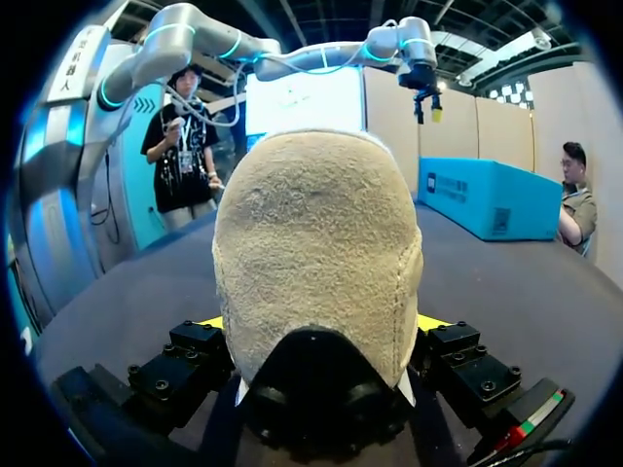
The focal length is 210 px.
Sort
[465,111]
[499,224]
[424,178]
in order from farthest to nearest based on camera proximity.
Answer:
[465,111] → [424,178] → [499,224]

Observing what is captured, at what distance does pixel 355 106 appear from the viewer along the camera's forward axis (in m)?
1.522

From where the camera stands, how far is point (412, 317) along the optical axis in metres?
0.063

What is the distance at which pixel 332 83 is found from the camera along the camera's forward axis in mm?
1431

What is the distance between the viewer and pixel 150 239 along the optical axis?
5.352ft

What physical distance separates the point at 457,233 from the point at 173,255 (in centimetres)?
48.9

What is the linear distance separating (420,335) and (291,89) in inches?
78.30

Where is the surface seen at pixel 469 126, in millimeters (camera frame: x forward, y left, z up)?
(1684, -1686, 1313)

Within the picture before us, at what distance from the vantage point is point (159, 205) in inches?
35.45

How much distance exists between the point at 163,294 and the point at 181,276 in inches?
1.57

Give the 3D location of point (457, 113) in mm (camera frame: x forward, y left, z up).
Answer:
(1649, -1502, 1437)

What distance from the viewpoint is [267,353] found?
54mm

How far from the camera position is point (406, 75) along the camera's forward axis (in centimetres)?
39.8

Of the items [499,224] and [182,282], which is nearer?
[182,282]

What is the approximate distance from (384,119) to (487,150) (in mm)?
1378

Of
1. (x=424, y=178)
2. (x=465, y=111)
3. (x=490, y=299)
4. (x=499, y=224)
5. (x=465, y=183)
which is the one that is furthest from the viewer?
(x=465, y=111)

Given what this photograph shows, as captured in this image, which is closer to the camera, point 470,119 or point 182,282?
point 182,282

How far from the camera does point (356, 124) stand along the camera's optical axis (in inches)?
62.40

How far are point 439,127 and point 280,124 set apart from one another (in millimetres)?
1667

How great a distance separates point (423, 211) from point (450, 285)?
1.094 ft

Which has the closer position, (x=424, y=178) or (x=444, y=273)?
(x=444, y=273)

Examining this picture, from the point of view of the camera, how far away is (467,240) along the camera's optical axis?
0.288 meters

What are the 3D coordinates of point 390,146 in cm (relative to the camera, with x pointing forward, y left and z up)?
(177.8, -63.7, 90.3)
